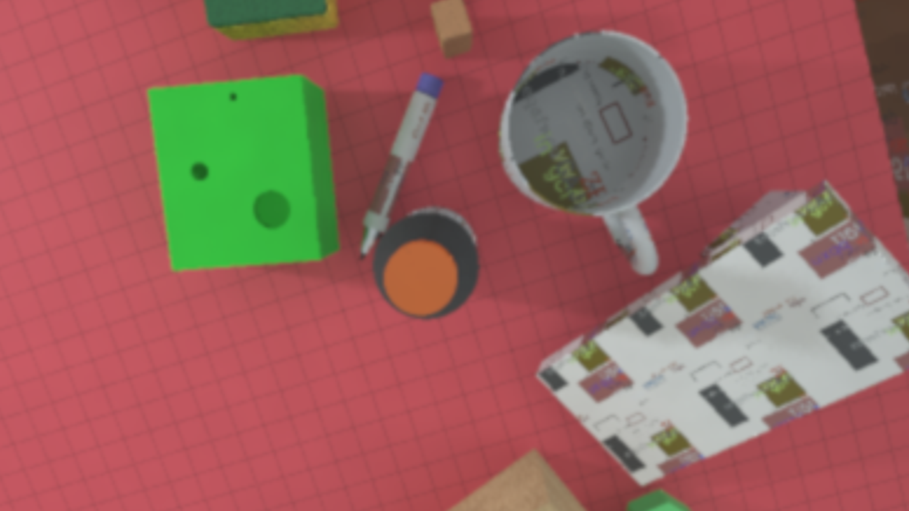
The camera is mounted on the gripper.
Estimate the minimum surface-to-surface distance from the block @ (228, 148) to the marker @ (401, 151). 1.4cm
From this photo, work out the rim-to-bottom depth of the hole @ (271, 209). 0.9cm
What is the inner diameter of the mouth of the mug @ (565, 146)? 8.4cm
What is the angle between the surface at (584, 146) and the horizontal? 0°
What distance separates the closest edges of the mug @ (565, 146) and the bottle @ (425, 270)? 3.6cm
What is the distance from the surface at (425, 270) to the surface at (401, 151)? 14.7cm
